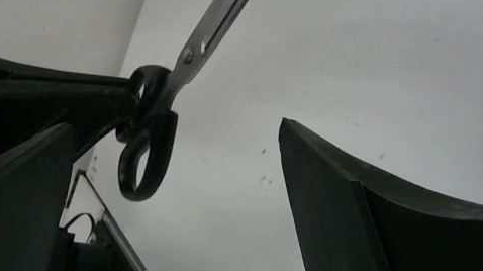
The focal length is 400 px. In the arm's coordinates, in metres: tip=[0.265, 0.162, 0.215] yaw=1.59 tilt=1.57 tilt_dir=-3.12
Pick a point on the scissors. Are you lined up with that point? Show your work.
Scissors: at (150, 131)
Where the gripper would land if it went straight down: (455, 227)
Error right in the image ≈ -0.031 m
Error up in the image ≈ 0.017 m
Image right, in the arm's axes = (cos(yaw), sin(yaw)) = (cos(1.59), sin(1.59)) = (-0.019, 1.000)
Image up, in the arm's axes = (-sin(yaw), cos(yaw)) = (-1.000, -0.019)
Move = error right × image right + error up × image up = -0.031 × (-0.019, 1.000) + 0.017 × (-1.000, -0.019) = (-0.016, -0.031) m
Target = tip + move = (0.265, 0.162) + (-0.016, -0.031) = (0.249, 0.131) m
Distance to move = √((-0.016)² + (-0.031)²) = 0.035 m
Lined up (within 0.02 m)? 0.035 ≥ 0.02, so no
